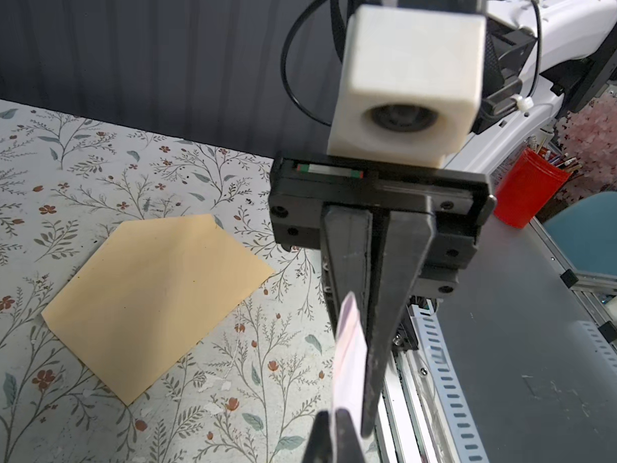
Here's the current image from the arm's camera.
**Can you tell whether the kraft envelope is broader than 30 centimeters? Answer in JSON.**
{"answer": false}

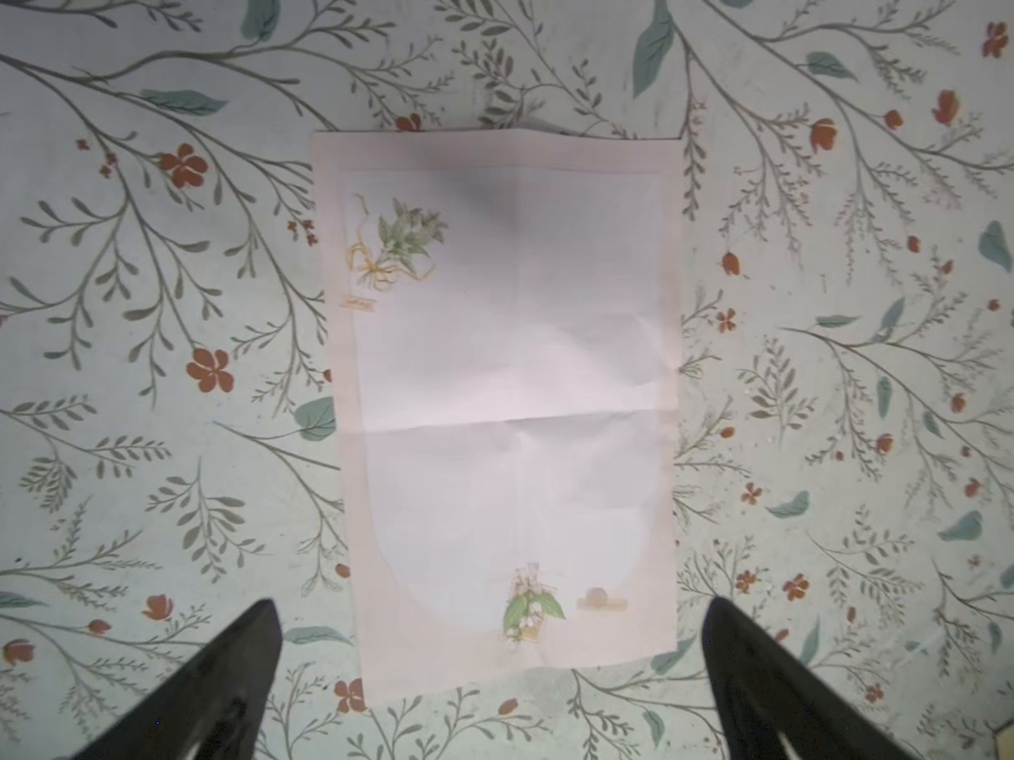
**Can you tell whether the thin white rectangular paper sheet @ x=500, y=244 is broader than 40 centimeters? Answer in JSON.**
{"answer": false}

